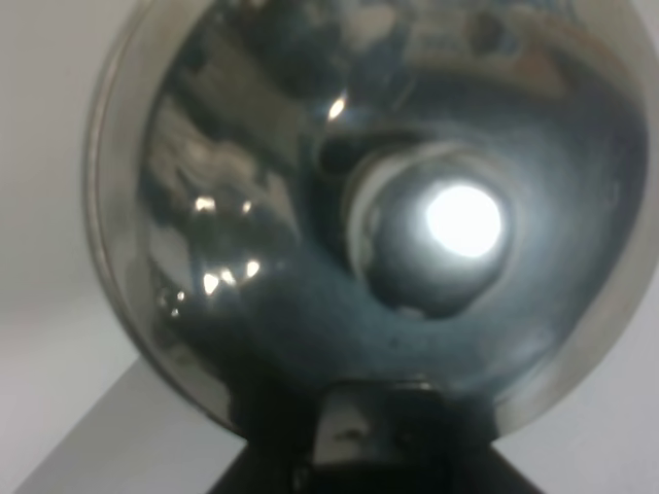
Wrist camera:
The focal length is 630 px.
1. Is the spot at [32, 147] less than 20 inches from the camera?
Yes
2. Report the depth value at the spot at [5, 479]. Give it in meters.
Approximately 0.306 meters.
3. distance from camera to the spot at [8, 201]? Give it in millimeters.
Looks like 192 millimeters.
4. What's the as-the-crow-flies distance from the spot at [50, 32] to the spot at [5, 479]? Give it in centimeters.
I'd say 23.6 centimeters.
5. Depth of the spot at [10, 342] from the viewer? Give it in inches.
Around 9.4 inches.
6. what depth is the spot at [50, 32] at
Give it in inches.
The spot at [50, 32] sits about 6.5 inches away.
